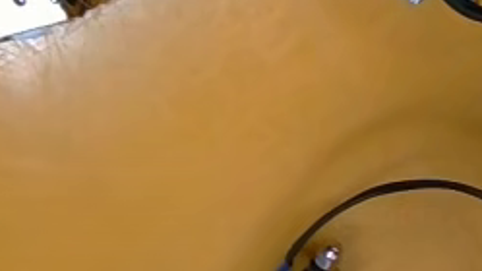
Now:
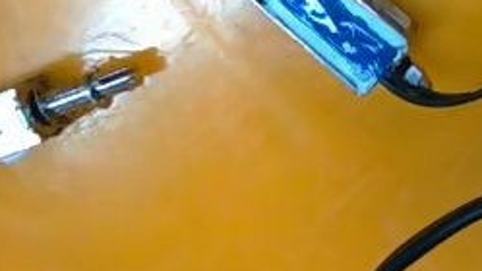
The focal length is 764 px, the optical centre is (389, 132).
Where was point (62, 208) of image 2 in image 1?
[68, 98]
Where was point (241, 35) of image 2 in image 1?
out of view
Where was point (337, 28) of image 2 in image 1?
out of view
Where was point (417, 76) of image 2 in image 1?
out of view
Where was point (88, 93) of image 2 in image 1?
out of view
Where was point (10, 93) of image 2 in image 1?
out of view
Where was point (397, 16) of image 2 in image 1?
out of view
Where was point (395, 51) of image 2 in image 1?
out of view
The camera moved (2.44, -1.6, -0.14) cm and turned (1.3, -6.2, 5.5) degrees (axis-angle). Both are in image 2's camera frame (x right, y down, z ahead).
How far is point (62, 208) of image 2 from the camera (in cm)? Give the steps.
In image 1: (68, 98)
Lens distortion: small
Without the rotation = (68, 98) rotated by (-1.3, 6.2, -5.5) degrees = (160, 142)
Shift in x = 160 - 62 = 98 px
Pixels from centre = 160 - 389 = -229 px
Depth = (focal length × move right - pixels from centre × move ahead) / shift = (764 × 2.44 - (-229) × (-0.14)) / 98 = (1864.16 - 32.06) / 98 = 1832.1 / 98 = 18.7 cm
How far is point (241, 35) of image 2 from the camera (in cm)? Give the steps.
In image 1: out of view, so can't triangulate
Depth ≈ 16.5 cm
